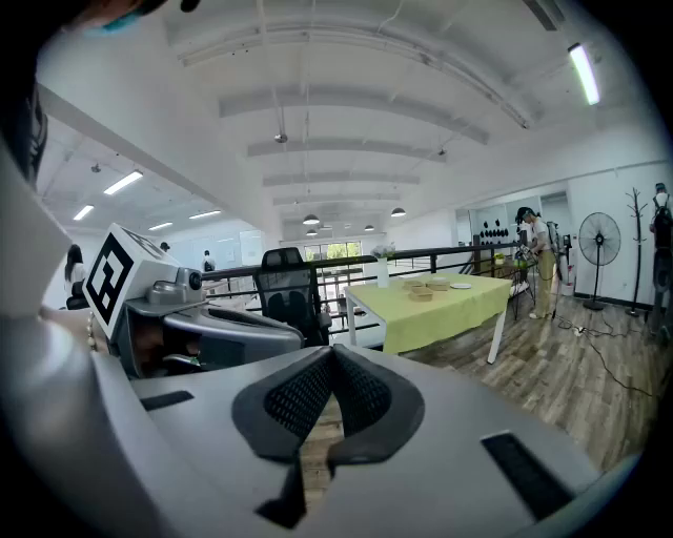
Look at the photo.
Operator: From the camera's point of view, is the table @ [443, 306] more than 100 cm away? Write 1 for yes and 0 for no.
Robot: 0
Operator: From the camera's point of view, is the spot at [350, 262] more than 200 cm away? Write 1 for yes and 0 for no.
Robot: 0
Operator: From the camera's point of view, is the spot at [269, 283] more than 60 cm away? Write 1 for yes and 0 for no.
Robot: 1
